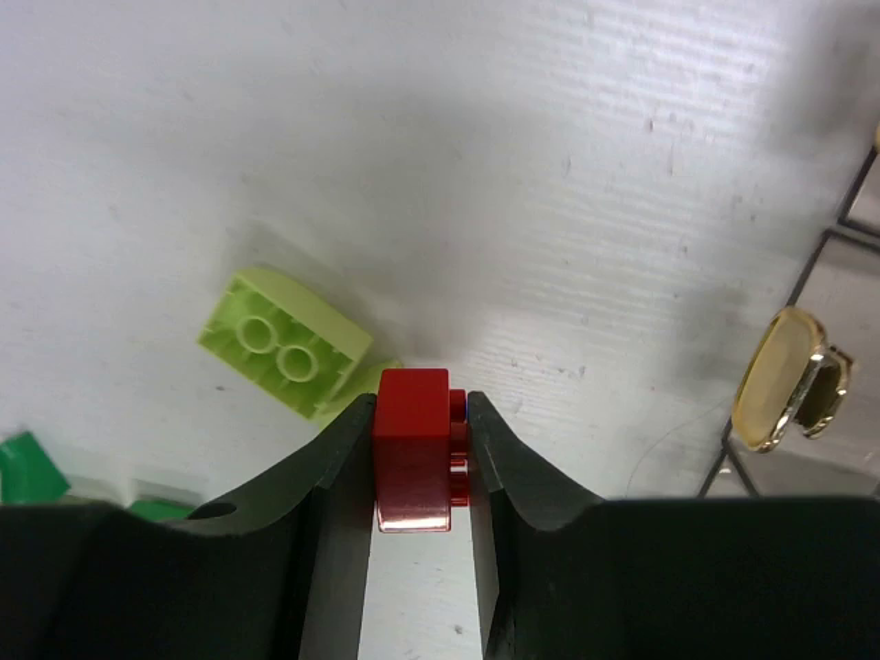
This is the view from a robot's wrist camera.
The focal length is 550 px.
Question: Before the grasp: does the yellow-green lego at [285, 343] fit within a 8.3 cm grip aperture? True or false?
Answer: true

Question: Estimate the distance between the camera and the small red lego at [414, 446].
Answer: 12.6 cm

